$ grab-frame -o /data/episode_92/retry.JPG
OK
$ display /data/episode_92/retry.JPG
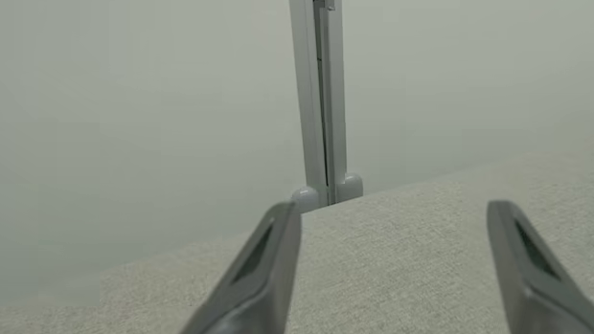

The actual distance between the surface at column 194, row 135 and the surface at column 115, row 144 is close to 8.1 cm.
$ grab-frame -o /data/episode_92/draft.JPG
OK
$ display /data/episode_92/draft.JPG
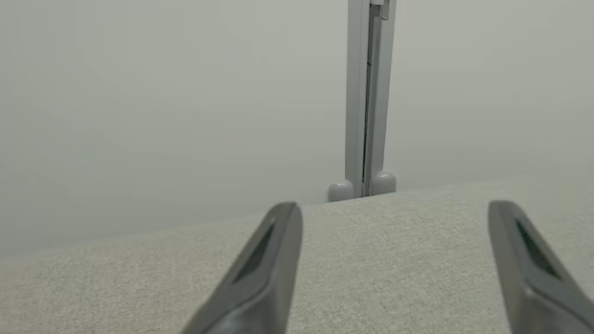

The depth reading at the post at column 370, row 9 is 62.3 cm.
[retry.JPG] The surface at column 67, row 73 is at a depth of 52.4 cm.
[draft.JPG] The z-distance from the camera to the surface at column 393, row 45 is 64.5 cm.
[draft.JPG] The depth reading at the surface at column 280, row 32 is 60.0 cm.
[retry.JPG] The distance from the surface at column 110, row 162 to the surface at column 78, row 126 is 4.9 cm.
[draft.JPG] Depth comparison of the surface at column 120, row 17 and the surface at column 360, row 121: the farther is the surface at column 360, row 121.
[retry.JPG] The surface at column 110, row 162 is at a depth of 56.8 cm.
